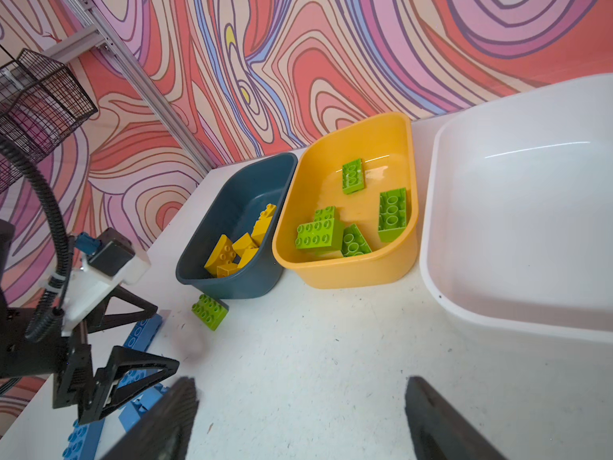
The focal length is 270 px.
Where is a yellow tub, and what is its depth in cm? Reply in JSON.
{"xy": [377, 140], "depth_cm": 40.9}
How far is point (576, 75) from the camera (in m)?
0.358
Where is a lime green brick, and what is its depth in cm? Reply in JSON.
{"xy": [318, 235], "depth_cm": 33.1}
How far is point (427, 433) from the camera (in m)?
0.080
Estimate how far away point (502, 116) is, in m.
0.291
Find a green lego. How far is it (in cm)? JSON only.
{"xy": [393, 202], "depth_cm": 33.4}
